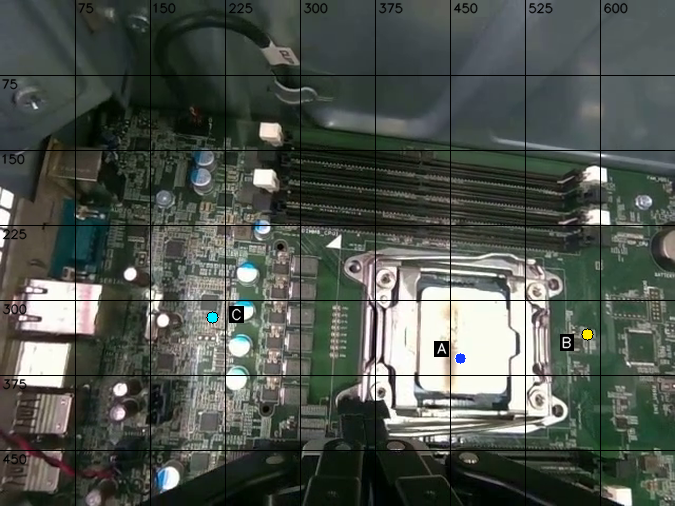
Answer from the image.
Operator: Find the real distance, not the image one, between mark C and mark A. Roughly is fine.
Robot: 4 inches
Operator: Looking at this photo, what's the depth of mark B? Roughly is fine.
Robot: 8 inches
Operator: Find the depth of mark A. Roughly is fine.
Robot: 7 inches
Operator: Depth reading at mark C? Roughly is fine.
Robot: 7 inches
